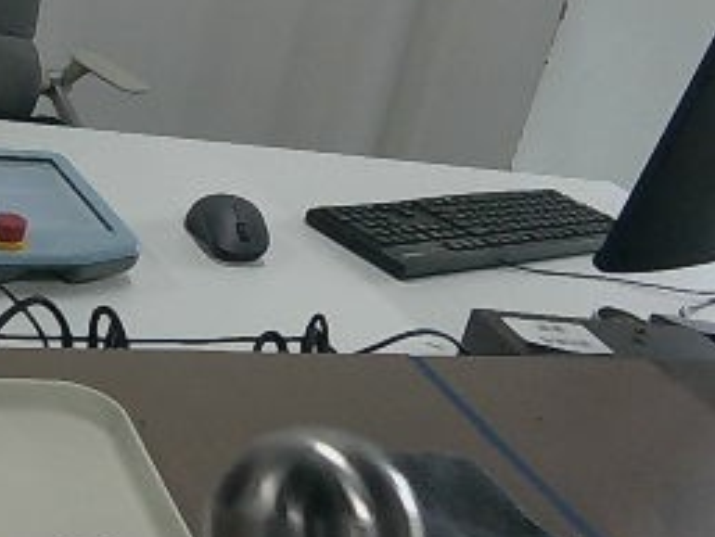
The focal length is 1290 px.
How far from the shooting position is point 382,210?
139.2cm

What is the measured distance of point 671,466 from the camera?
2.662 ft

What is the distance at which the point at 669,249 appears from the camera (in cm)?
105.1

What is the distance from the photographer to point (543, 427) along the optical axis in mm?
809

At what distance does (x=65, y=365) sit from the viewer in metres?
0.704

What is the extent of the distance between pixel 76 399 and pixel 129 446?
0.048 meters

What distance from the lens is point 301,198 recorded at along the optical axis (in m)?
1.401

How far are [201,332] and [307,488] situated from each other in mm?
928

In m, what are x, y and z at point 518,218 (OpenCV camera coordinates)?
(0.181, -0.057, 1.489)

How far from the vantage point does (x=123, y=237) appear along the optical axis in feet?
3.581

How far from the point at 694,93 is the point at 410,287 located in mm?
387

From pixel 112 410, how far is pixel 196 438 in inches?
1.88

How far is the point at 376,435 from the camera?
73.3 centimetres

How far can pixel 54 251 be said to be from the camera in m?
1.030

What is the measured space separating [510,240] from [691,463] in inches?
23.77

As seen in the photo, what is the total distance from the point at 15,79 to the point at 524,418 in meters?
1.599

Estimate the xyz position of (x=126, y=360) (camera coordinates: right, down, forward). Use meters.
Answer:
(-0.131, 0.052, 0.731)

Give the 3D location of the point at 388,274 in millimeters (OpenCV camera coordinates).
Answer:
(29, 5, 1265)
